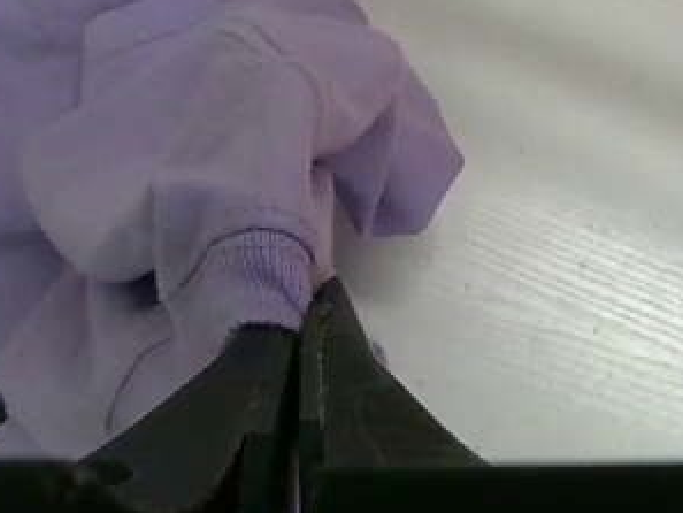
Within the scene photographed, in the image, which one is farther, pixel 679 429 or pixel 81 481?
pixel 679 429

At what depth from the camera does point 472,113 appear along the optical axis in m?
0.404

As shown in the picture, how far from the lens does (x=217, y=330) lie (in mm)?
133

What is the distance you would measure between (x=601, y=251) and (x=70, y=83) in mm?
231

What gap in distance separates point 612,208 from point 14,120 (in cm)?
25.1

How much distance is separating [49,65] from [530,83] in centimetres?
20.8

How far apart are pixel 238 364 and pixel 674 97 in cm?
34.1

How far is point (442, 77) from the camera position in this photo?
1.344 feet

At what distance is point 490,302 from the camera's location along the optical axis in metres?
0.383

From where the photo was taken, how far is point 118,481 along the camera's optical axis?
0.072m

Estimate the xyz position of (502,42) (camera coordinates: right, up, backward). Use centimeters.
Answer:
(7.4, 9.8, -41.1)

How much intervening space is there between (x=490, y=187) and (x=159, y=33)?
0.154 metres

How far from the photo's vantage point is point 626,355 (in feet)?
1.220

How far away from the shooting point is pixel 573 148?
39.5cm

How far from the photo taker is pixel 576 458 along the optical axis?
1.197 ft

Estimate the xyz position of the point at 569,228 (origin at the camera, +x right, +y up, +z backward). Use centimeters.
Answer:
(9.7, 1.2, -38.7)

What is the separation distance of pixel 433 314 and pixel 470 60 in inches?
4.64

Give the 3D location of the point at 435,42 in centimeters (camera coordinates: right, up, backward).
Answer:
(4.4, 9.9, -41.4)

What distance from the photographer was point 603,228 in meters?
0.385
